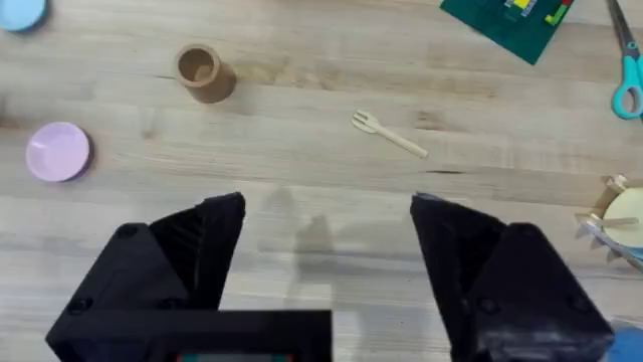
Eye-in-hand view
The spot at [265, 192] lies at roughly 48.7 centimetres from the camera.
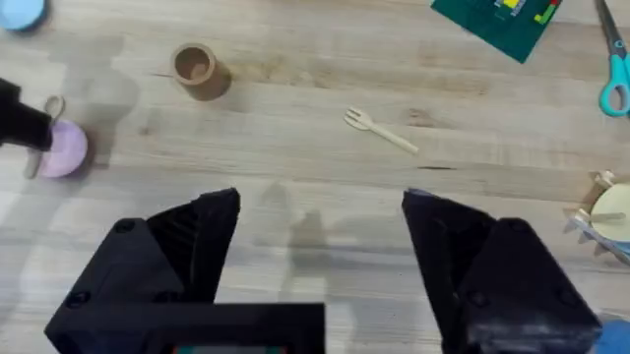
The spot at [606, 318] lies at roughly 47.4 centimetres from the camera.
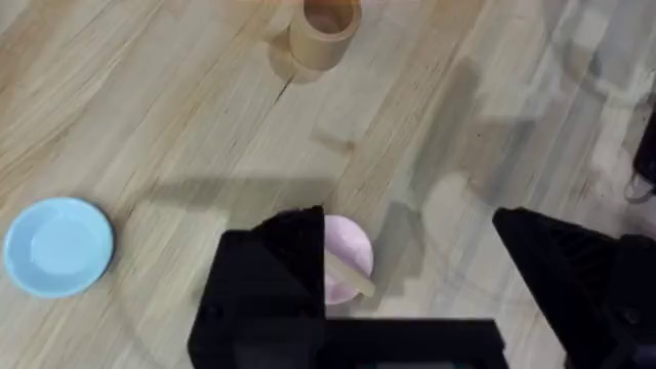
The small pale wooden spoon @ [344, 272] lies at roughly 34.1 centimetres from the camera.
